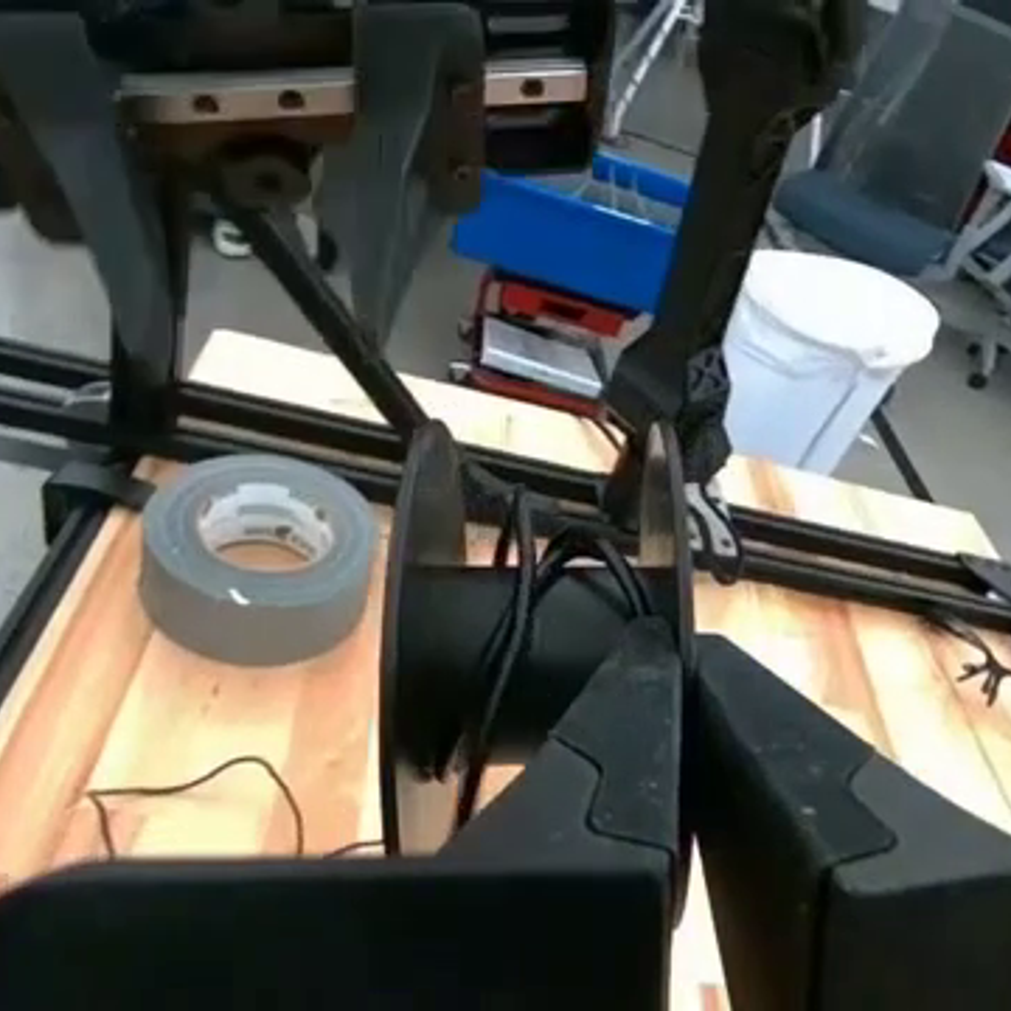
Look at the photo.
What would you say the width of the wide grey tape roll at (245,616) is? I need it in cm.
12.2
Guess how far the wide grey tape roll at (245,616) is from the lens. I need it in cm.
49.5
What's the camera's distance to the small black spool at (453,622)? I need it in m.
0.124
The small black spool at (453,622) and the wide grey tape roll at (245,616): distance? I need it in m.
0.411
